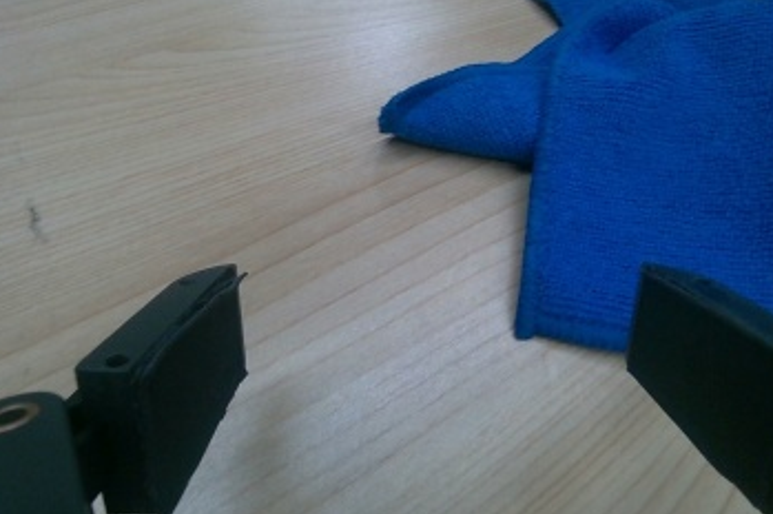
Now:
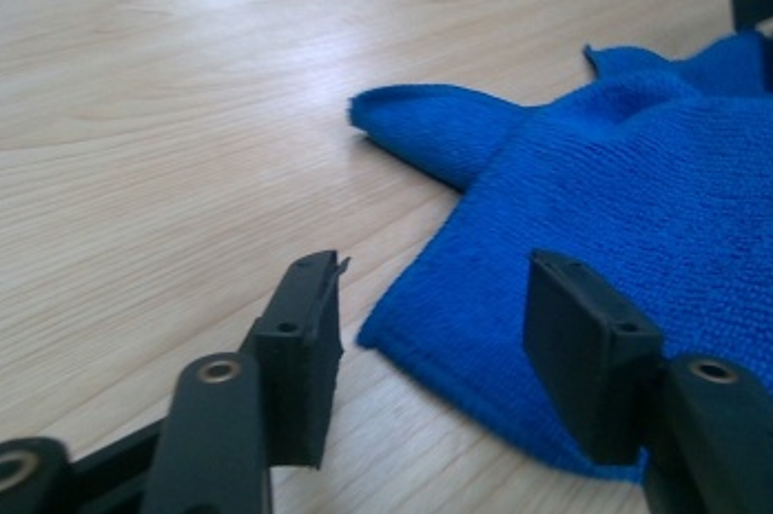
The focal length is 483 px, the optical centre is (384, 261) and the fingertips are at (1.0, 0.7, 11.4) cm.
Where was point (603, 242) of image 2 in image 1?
[670, 166]
